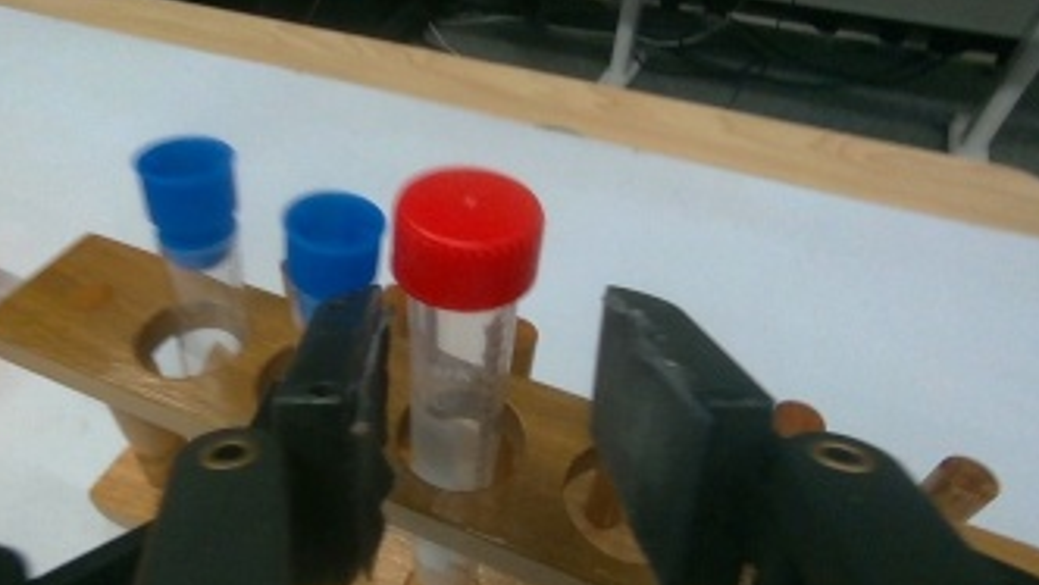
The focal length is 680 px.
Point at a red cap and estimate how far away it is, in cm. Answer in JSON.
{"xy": [467, 217], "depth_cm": 9.0}
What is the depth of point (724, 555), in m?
0.073
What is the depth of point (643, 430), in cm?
8.1
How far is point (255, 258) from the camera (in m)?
0.286
